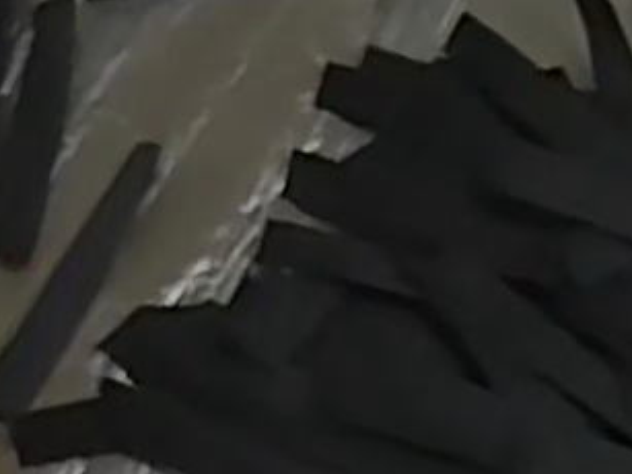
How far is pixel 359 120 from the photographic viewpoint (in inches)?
17.21

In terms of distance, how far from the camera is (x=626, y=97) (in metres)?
0.43

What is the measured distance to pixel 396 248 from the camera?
408mm

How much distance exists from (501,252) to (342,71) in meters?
0.08

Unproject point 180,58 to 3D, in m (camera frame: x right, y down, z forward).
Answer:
(-0.043, -0.056, 0.456)

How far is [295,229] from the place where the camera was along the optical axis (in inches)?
16.65

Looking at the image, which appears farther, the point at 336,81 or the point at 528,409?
the point at 336,81

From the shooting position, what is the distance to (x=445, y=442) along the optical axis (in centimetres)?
38.3

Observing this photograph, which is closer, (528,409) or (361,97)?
(528,409)

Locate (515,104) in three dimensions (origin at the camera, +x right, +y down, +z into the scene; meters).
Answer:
(0.058, -0.039, 0.424)

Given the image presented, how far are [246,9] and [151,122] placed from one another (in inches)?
2.01

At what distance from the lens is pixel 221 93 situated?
1.472ft

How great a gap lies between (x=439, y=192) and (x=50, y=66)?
0.13 m

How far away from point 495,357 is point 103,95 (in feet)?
0.50

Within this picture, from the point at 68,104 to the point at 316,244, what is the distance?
93 mm

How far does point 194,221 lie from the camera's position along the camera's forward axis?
1.403ft

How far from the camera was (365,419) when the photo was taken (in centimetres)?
38.9

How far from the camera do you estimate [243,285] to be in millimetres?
415

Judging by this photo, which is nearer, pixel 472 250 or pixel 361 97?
pixel 472 250

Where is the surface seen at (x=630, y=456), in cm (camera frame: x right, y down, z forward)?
(8.2, 5.7, 38.0)

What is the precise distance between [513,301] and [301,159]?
82 mm
